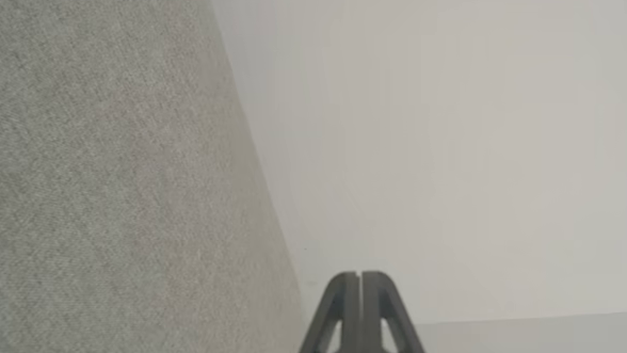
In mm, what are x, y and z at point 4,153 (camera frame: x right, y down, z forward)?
(-98, -7, 177)

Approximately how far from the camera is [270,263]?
43.0cm

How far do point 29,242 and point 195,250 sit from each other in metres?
0.121

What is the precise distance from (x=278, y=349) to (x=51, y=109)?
270 millimetres

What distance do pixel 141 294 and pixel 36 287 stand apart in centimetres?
5.9

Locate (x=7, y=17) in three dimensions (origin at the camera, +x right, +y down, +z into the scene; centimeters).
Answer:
(-10.1, -5.2, 18.9)

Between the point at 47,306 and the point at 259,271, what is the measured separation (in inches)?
8.92

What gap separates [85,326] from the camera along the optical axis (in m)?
0.199

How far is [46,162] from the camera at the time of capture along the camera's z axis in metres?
0.194

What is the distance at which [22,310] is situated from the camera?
174 mm

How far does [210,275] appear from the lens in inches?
12.08

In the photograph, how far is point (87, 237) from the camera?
0.208 metres

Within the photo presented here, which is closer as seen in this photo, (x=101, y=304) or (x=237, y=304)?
(x=101, y=304)

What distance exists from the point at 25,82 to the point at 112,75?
2.19 inches

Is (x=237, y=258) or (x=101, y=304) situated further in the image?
(x=237, y=258)

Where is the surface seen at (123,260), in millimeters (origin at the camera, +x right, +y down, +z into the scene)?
(-80, 36, 226)

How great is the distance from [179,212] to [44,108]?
99 mm

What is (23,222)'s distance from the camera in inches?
7.10

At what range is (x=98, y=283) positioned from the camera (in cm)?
20.9

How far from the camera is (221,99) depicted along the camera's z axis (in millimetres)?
387
